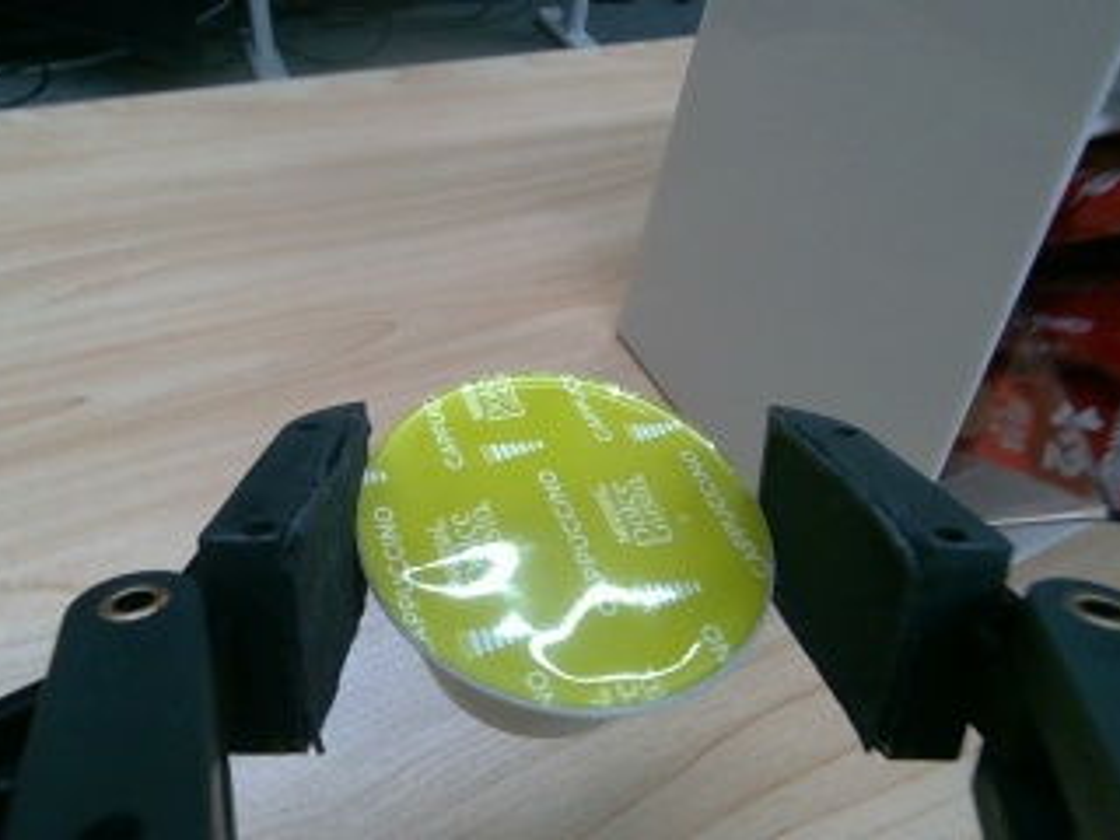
What gripper opening do I need for the yellow foil lid?
around 4.8 cm
